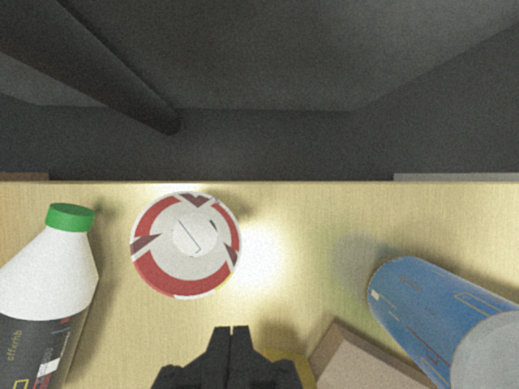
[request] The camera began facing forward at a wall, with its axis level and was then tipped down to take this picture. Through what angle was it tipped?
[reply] Approximately 84 degrees
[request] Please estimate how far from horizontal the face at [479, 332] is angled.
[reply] Approximately 45 degrees
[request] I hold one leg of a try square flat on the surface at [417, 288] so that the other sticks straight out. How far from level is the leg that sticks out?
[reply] Approximately 0 degrees
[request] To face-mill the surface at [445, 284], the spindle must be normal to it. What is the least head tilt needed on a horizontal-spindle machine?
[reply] Approximately 0 degrees
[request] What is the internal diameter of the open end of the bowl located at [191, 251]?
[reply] Approximately 78 mm
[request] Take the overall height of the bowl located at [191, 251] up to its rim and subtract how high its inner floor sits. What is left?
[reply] Approximately 36 mm
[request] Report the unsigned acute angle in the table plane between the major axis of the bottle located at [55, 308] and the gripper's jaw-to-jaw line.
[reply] Approximately 69 degrees
